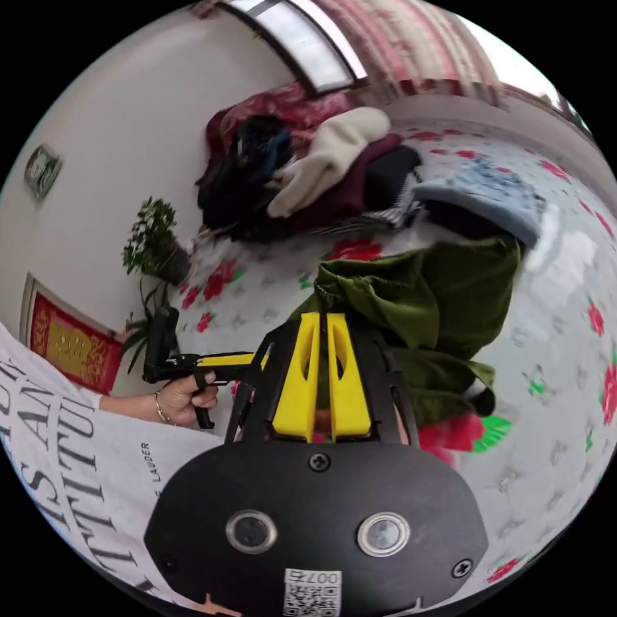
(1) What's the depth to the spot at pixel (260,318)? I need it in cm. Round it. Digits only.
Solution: 45
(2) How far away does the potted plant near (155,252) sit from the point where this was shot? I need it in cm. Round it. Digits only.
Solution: 70
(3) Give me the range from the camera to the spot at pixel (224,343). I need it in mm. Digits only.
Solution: 466
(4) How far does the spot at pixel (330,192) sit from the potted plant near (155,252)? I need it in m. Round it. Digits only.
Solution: 0.86
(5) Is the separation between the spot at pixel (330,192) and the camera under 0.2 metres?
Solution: no
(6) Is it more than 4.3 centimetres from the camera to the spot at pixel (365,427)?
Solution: yes
